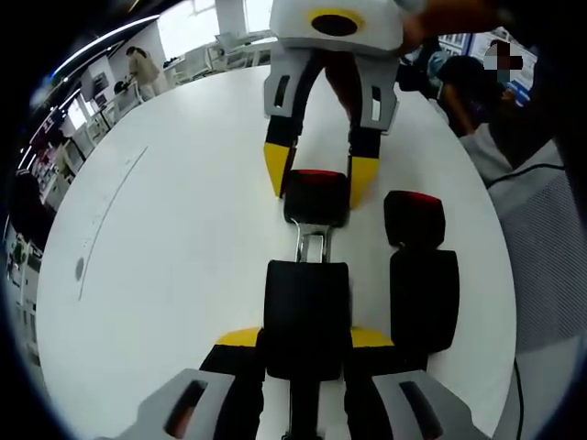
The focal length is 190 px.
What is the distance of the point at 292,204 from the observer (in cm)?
15.1

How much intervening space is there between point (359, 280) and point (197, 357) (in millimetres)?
146

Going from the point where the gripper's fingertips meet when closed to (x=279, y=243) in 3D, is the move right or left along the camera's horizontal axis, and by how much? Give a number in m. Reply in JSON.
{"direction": "left", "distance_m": 0.023}

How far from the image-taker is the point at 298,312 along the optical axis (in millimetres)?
103

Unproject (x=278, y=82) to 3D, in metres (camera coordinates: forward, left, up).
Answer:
(0.112, 0.019, 0.114)

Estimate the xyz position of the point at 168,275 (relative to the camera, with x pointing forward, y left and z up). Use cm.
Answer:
(14.7, 12.5, -3.8)

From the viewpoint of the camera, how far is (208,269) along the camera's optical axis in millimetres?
150

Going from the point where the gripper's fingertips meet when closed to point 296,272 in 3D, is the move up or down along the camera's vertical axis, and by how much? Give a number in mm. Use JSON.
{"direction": "up", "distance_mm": 36}

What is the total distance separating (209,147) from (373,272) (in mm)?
248

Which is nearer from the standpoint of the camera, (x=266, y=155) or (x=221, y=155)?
(x=266, y=155)

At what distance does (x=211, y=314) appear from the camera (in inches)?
5.23

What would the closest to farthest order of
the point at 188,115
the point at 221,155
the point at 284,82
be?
the point at 284,82 < the point at 221,155 < the point at 188,115

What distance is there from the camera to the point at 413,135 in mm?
231

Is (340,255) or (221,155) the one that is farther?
(221,155)

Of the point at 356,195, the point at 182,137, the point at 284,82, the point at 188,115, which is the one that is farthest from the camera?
the point at 188,115

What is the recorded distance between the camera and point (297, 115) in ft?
0.428

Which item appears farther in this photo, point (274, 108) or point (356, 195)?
point (356, 195)

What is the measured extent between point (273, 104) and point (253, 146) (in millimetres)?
102

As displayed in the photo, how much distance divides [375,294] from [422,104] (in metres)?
0.424

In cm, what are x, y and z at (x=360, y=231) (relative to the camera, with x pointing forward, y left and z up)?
(16.2, -5.0, 0.3)

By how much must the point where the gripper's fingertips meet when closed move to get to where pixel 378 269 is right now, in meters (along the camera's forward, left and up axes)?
(0.031, -0.057, 0.031)

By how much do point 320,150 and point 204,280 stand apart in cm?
18.1

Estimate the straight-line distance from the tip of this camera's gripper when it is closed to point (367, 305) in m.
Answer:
0.049

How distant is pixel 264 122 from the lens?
0.242 meters

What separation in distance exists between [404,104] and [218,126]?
1.132 feet

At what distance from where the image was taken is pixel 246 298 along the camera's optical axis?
139 millimetres

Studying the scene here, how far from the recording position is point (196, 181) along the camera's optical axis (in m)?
0.194
